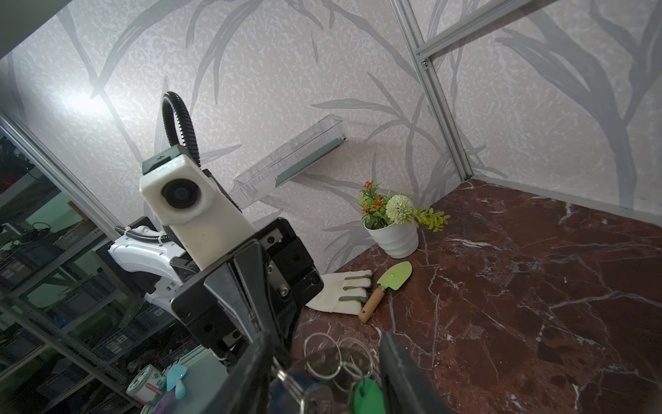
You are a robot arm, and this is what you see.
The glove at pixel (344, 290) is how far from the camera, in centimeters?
Roughly 65 centimeters.

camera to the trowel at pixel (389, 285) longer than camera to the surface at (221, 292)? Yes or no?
Yes

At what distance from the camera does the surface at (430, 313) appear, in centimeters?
47 centimeters from the camera.

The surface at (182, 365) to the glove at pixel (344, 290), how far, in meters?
approx 0.68 meters

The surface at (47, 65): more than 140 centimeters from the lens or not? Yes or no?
No

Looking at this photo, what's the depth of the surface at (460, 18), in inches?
I'd say 20 inches.

